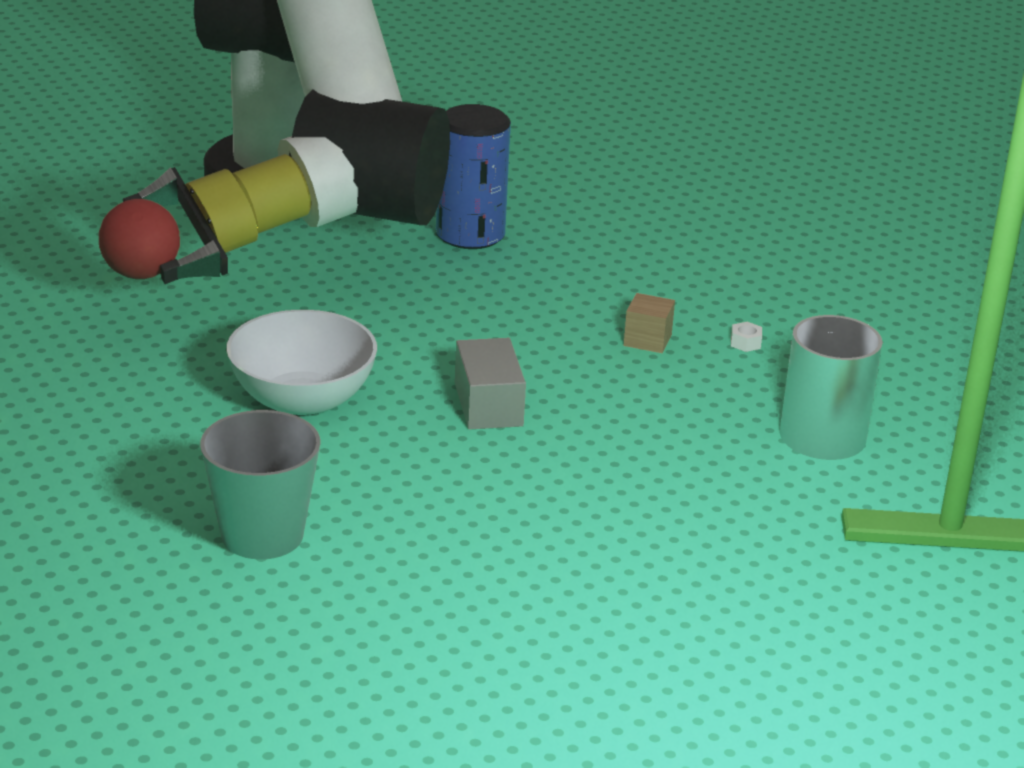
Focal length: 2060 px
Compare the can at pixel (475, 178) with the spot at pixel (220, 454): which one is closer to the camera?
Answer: Looks like the spot at pixel (220, 454).
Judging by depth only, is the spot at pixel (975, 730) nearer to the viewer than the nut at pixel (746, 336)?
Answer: Yep.
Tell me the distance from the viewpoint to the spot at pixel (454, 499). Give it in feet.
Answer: That's 5.2ft.
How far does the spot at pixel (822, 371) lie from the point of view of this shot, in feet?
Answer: Depth: 5.3ft.
